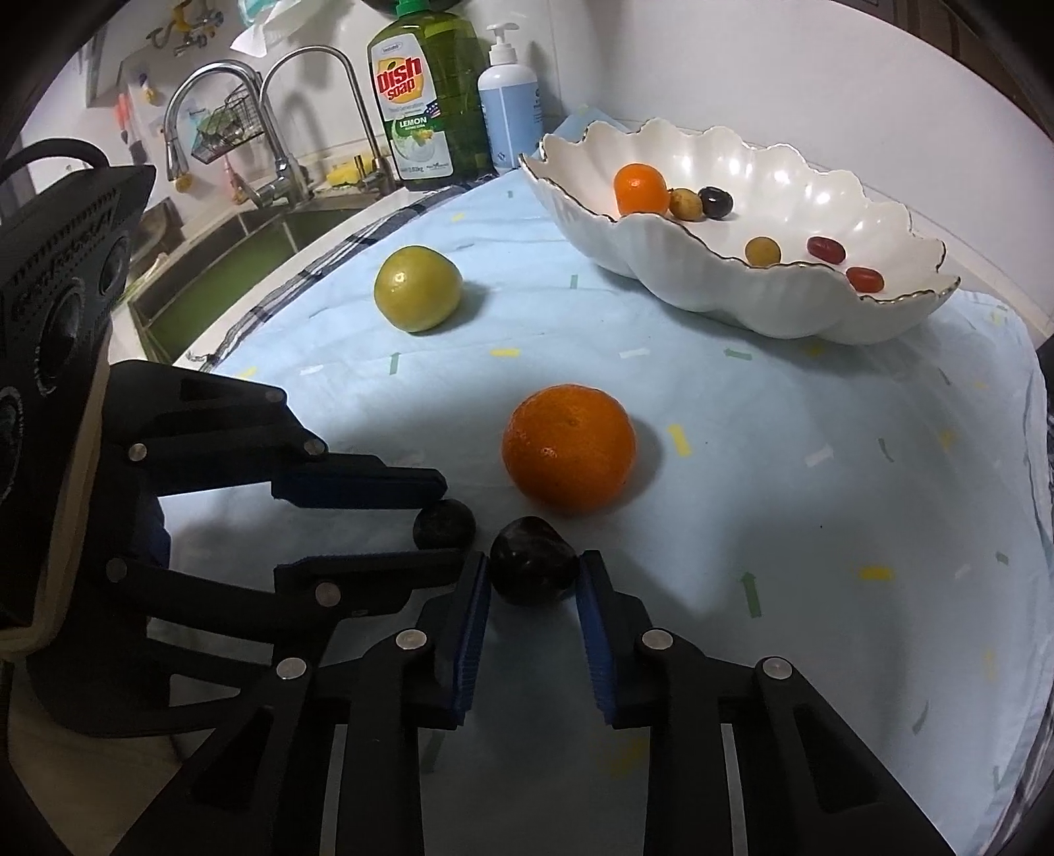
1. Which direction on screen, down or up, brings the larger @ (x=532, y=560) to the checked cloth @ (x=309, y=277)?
up
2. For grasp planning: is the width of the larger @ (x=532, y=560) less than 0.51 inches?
no
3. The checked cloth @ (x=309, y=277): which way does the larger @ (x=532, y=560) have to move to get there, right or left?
left
